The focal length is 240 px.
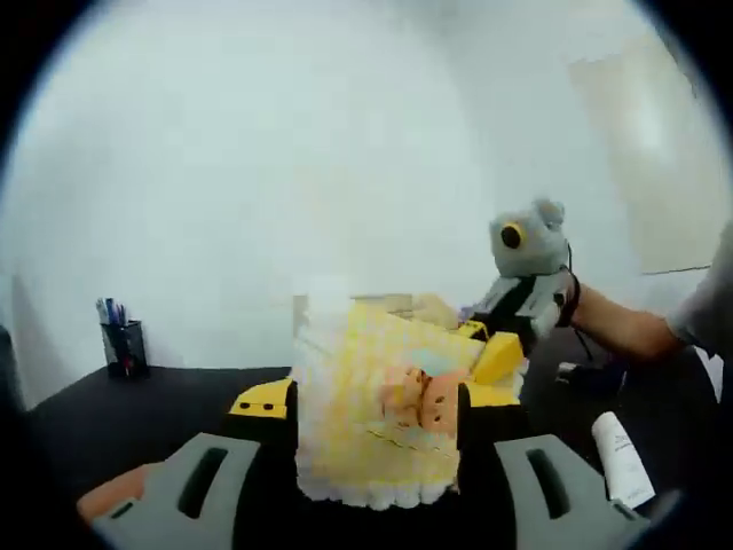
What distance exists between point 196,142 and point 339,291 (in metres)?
0.494

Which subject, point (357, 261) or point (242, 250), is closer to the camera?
point (242, 250)

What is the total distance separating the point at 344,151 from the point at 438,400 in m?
0.584

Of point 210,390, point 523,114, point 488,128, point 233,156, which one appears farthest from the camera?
point 488,128

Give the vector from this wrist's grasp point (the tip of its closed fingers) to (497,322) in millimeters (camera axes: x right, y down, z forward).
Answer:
(119, -6, 74)

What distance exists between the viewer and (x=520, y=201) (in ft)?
2.429

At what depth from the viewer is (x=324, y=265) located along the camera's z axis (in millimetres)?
518

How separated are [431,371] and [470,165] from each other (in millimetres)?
864

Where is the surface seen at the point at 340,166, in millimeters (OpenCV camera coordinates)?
(-75, -264, 550)

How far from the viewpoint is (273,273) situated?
0.466 metres

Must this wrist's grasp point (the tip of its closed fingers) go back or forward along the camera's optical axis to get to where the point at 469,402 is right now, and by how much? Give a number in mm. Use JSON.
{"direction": "back", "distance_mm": 41}

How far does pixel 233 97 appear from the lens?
0.418 meters

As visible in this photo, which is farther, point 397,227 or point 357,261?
point 397,227

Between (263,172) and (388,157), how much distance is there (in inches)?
13.30

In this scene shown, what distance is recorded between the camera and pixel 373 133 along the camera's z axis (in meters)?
0.602

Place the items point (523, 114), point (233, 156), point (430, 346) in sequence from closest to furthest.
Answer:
point (430, 346) → point (233, 156) → point (523, 114)

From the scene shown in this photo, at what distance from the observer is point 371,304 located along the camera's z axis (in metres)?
0.327

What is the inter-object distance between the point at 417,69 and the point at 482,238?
762 mm

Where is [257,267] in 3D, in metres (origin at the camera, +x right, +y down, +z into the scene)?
(-0.230, -0.014, 0.451)

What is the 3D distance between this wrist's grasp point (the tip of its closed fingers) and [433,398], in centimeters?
5.2

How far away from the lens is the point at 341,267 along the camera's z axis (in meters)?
0.536

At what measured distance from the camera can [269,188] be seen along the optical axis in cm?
46.9

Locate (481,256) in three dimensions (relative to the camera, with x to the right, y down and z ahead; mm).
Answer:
(377, -63, 768)

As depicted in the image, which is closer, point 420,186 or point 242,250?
point 242,250

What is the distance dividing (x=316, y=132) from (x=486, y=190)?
2.139 ft

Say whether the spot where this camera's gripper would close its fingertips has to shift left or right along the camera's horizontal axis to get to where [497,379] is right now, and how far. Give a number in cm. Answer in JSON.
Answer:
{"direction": "right", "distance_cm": 9.4}

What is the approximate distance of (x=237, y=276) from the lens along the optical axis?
431 millimetres
